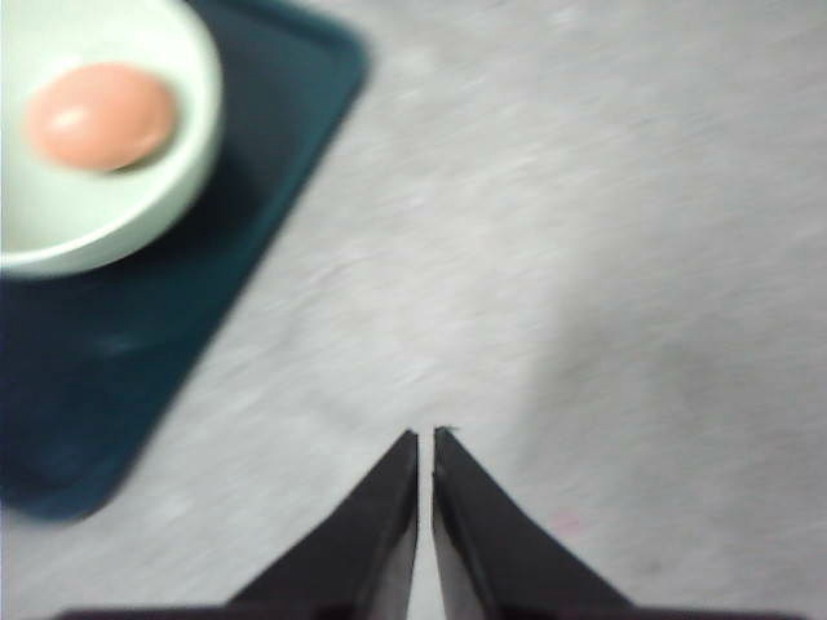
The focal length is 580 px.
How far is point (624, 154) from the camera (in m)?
0.31
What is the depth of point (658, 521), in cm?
25.3
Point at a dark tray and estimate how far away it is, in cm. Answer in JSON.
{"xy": [101, 345], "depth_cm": 25.6}
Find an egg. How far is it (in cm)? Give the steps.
Location: (105, 115)
Endpoints: (100, 63), (100, 169)
Size in pixels = 169 - 63 = 106 px
Physical size ≈ 4.5 cm
Depth = focal length * physical size / size in pixels = 580 * 4.5 / 106 = 24.6 cm
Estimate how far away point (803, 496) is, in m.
0.26
